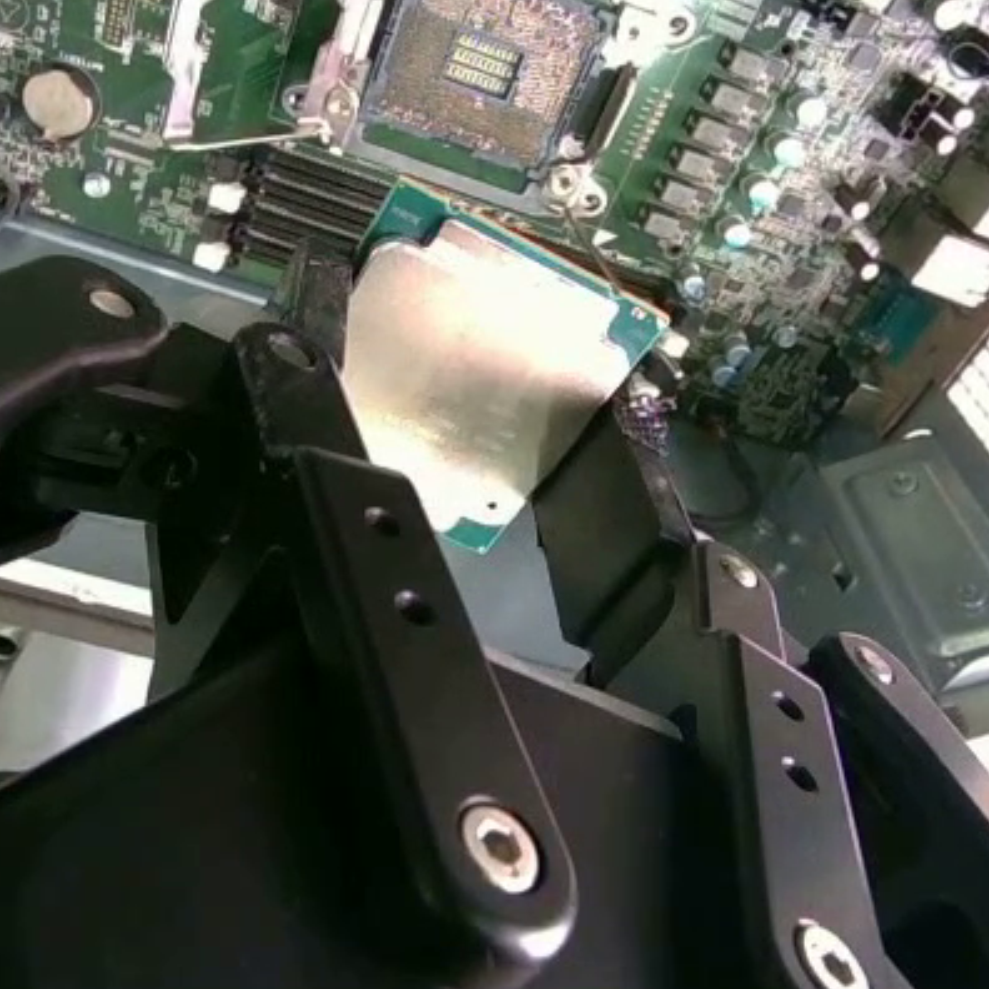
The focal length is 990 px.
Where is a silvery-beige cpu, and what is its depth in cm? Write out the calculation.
Pixel: (460, 365)
Opposite edges: (347, 309), (576, 437)
Span in pixels = √((576 − 347)² + (437 − 309)²) = 262 px
Real span ≈ 4.0 cm
Depth = focal length × real span ÷ span in pixels = 990 × 4.0 ÷ 262 = 15.1 cm
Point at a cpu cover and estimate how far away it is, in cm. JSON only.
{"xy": [246, 13], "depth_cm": 27.6}
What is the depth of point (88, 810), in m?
0.062
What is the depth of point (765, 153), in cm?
29.4
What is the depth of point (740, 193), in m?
0.301
